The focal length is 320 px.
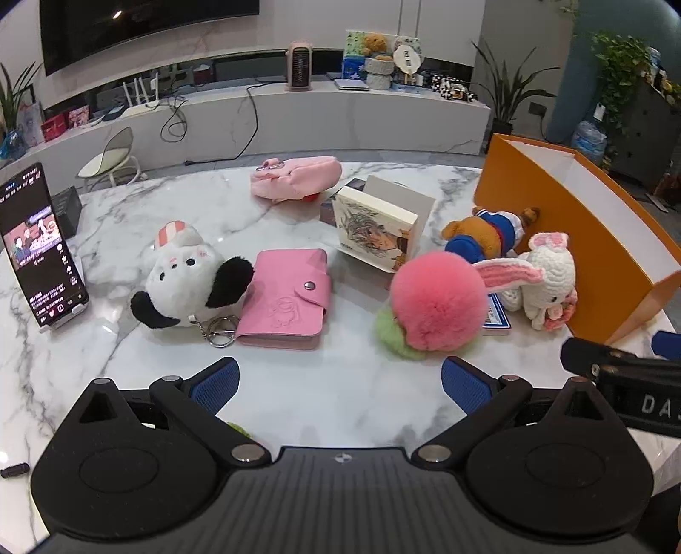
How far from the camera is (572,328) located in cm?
29.2

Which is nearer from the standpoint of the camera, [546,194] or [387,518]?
[387,518]

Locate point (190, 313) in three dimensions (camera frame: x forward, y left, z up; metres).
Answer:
(0.238, 0.124, -0.023)

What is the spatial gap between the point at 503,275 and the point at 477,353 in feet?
0.255

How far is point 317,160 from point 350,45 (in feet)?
4.490

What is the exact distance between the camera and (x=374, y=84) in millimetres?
1337

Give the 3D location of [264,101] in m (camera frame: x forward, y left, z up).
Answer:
(1.214, 0.348, 0.815)

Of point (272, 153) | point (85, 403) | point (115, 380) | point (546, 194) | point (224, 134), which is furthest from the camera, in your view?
point (272, 153)

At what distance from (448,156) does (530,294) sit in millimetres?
1525

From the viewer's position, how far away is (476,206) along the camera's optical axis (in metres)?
0.452

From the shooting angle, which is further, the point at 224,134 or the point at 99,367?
the point at 224,134

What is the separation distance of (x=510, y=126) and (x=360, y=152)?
928 millimetres

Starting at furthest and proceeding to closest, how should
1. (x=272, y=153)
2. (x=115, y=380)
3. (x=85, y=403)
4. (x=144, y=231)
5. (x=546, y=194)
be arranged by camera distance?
(x=272, y=153)
(x=144, y=231)
(x=546, y=194)
(x=115, y=380)
(x=85, y=403)

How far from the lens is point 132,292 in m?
0.295

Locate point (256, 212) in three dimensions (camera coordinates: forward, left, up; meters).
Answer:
(0.401, 0.113, 0.096)

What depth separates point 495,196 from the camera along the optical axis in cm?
40.2

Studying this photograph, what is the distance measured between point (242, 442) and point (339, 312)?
0.770ft

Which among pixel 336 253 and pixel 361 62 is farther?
pixel 361 62

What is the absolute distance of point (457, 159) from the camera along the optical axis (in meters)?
1.525

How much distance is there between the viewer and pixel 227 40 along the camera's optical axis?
45.02 inches

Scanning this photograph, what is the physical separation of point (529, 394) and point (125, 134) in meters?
1.539

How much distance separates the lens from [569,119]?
1705 mm

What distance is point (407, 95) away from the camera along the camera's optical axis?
131.0 centimetres
